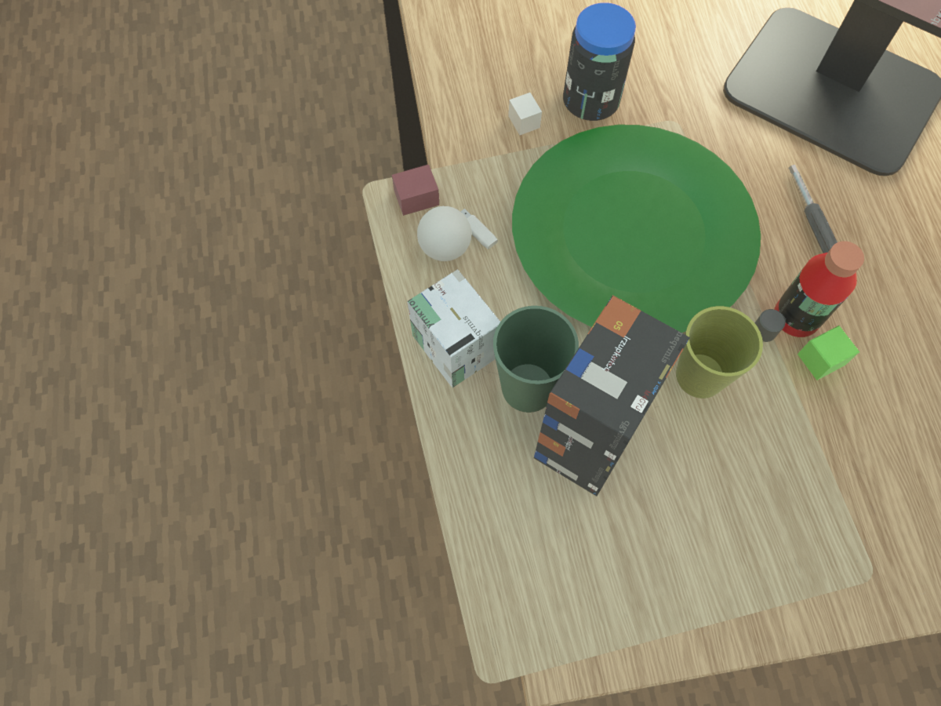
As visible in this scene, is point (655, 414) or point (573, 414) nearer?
point (573, 414)

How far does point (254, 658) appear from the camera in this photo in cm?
149.4

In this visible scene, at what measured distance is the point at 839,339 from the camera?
80.9 centimetres

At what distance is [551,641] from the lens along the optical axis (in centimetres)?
73.1

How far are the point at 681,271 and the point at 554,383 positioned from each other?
237 millimetres

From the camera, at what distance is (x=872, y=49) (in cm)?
91.0

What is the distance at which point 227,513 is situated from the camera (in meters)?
1.598

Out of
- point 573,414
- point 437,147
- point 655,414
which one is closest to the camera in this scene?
point 573,414

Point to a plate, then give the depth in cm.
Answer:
(635,225), 89.6 cm

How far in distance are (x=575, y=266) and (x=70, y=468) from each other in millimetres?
1217

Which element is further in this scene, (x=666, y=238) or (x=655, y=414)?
(x=666, y=238)

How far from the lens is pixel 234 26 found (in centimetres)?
208.8

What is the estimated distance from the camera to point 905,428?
81.0cm

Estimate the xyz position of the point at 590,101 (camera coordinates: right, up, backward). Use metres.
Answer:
(0.134, 0.279, -0.922)

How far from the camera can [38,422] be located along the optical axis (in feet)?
5.483

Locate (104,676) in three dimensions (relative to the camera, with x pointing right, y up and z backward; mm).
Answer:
(-653, -578, -1482)

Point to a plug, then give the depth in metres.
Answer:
(480, 231), 0.889 metres

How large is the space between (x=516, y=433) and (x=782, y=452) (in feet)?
0.844

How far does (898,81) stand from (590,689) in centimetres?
76.8
